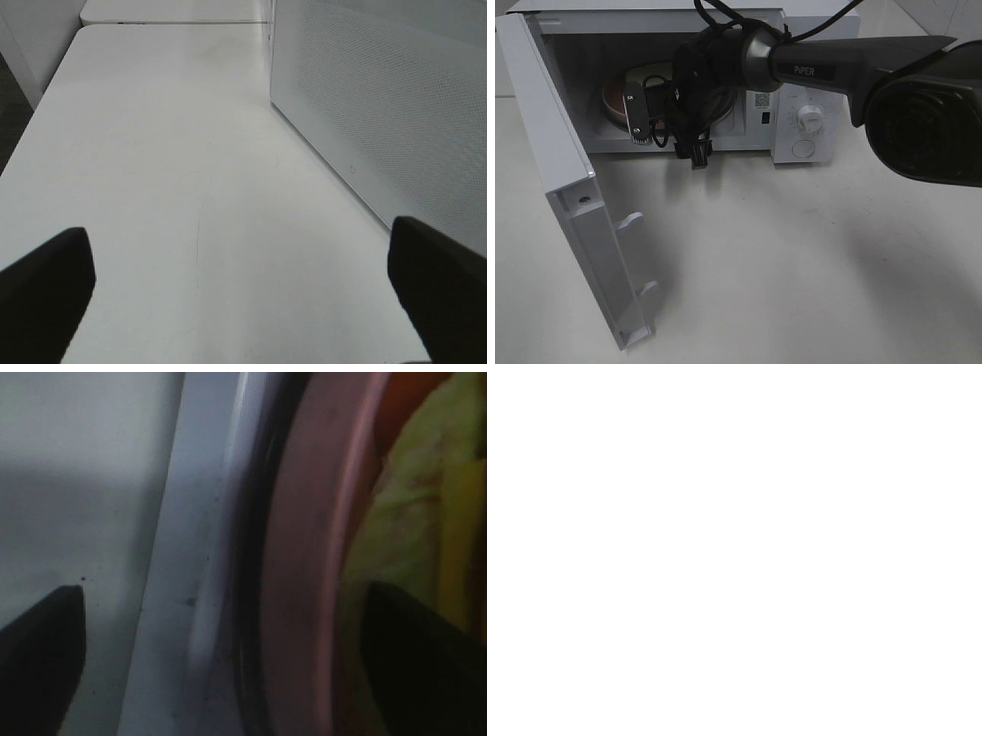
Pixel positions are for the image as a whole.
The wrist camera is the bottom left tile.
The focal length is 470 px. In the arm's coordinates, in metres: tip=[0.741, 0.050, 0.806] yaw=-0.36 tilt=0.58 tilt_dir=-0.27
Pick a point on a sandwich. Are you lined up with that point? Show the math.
Sandwich: at (438, 505)
Going straight down, the gripper lands at: (137, 546)
Gap right in the image ≈ 0.048 m
Gap up in the image ≈ 0.029 m
Image right, in the arm's axes = (cos(yaw), sin(yaw)) = (cos(-0.36), sin(-0.36)) = (0.936, -0.352)
Image up, in the arm's axes = (-sin(yaw), cos(yaw)) = (0.352, 0.936)
Move = gap right * image right + gap up * image up = 0.048 * (0.936, -0.352) + 0.029 * (0.352, 0.936) = (0.055, 0.010) m
New position = tip + move = (0.741, 0.050) + (0.055, 0.010) = (0.796, 0.060) m
Length of the move = sqrt(0.055^2 + 0.010^2) = 0.056 m
Lined up (within 0.02 m)? 0.056 >= 0.02, so no
